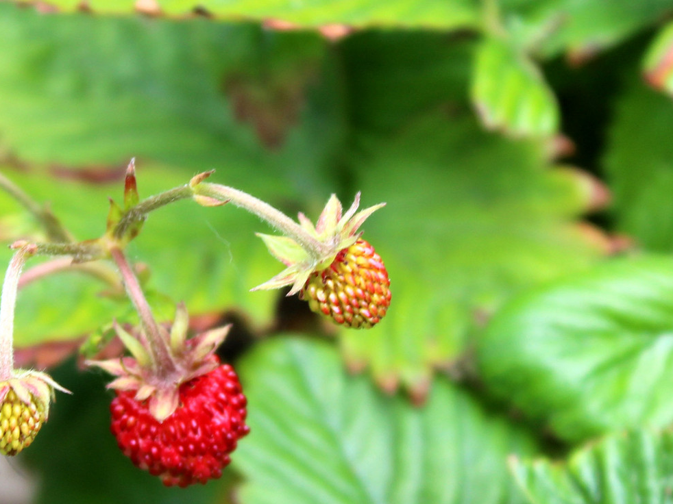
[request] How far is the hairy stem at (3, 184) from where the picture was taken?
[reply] 5.2 in
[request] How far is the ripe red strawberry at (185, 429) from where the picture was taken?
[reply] 4.9 in
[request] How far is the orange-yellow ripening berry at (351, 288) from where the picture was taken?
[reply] 4.8 in
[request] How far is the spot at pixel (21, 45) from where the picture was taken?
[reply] 7.2 in
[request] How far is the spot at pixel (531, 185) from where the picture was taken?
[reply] 7.0 in
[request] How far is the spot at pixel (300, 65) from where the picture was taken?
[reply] 7.5 in
